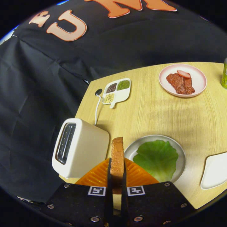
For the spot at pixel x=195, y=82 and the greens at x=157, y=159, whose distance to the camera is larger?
Ranking the spot at pixel x=195, y=82 and the greens at x=157, y=159 by depth, the farther comes out as the spot at pixel x=195, y=82.
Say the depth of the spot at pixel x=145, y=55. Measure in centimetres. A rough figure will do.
The distance from the camera to the spot at pixel x=145, y=55 is 50 centimetres.
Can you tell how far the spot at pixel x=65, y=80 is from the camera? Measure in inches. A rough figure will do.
The spot at pixel x=65, y=80 appears at a camera distance of 33 inches.
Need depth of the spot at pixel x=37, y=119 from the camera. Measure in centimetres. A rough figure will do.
The depth of the spot at pixel x=37, y=119 is 73 centimetres.
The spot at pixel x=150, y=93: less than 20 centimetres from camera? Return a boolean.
False
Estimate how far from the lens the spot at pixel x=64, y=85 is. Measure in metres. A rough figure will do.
The spot at pixel x=64, y=85 has a depth from the camera of 0.84 metres.
